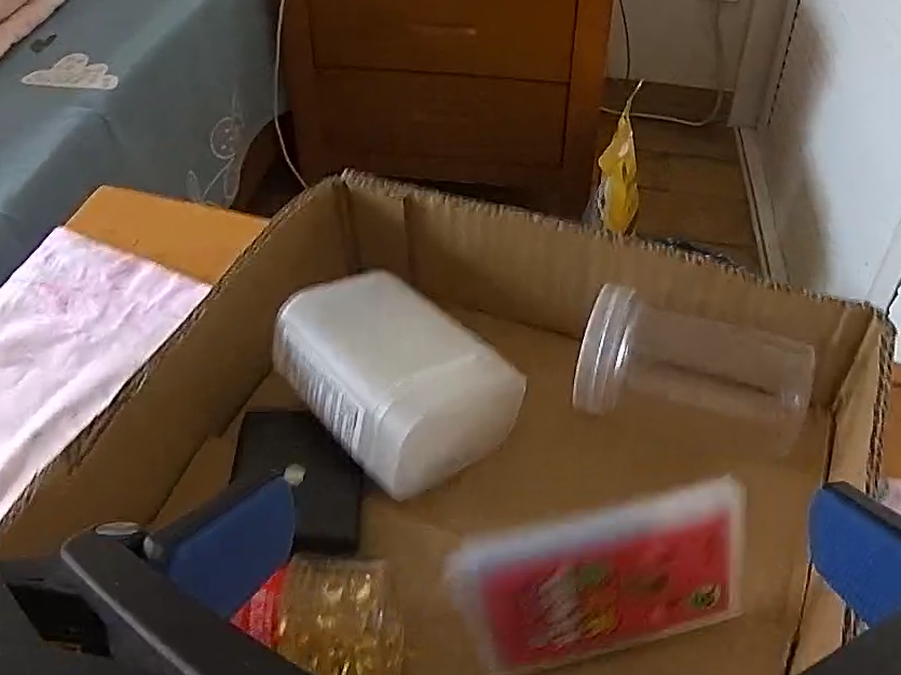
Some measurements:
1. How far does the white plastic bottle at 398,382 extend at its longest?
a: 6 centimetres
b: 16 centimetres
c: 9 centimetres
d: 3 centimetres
c
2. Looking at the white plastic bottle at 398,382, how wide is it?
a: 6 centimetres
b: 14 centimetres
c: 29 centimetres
a
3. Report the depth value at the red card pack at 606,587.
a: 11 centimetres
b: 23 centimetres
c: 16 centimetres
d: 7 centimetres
b
